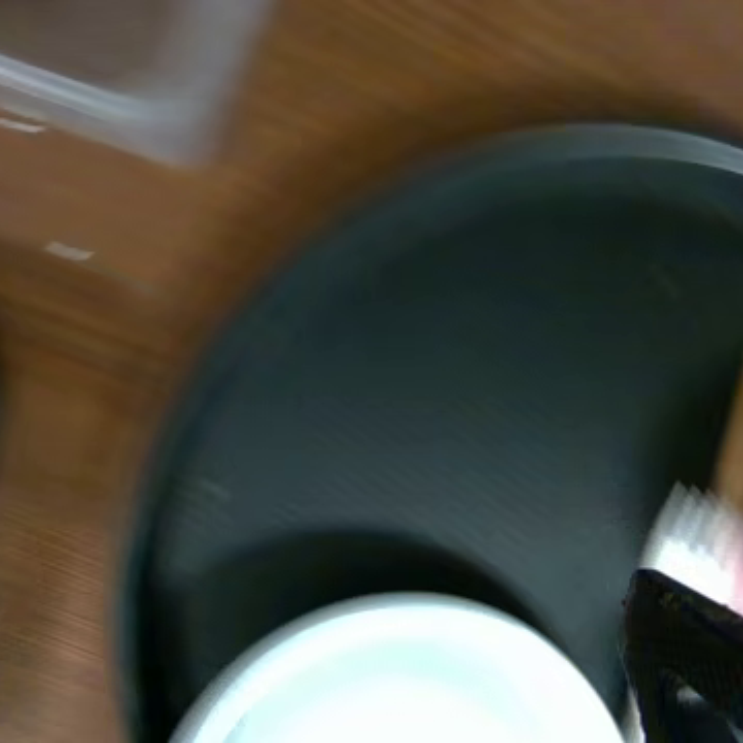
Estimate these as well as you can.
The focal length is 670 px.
Operator: Which way is the white plate seen at column 399, row 667 from the hand, and how far along each of the hand's axes in centimeters? Use signs: + is right and up and forward.
Robot: +3.9, -14.9, +11.6
